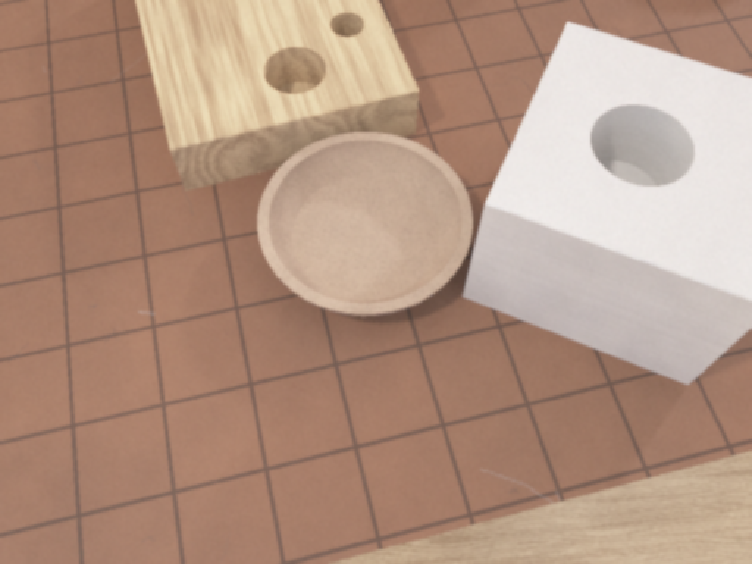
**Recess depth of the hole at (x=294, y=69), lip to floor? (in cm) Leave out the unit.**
2.0

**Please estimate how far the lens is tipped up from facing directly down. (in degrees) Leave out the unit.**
28

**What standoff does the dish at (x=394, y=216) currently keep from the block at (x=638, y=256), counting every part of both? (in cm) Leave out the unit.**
0.4

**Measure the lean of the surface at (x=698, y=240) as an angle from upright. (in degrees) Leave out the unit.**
90

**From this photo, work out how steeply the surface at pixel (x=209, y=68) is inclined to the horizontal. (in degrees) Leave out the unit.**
0

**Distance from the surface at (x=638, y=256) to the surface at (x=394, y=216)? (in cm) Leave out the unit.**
10.5

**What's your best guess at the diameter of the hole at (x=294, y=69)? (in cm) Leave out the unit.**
2.5

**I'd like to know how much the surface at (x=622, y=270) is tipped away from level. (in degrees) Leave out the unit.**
90

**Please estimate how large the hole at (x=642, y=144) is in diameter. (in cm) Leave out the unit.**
3.3

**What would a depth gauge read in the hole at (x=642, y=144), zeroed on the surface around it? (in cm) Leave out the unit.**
3.0

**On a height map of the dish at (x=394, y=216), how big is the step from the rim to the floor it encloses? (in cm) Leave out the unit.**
1.3

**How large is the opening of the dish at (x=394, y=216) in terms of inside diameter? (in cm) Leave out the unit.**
7.2

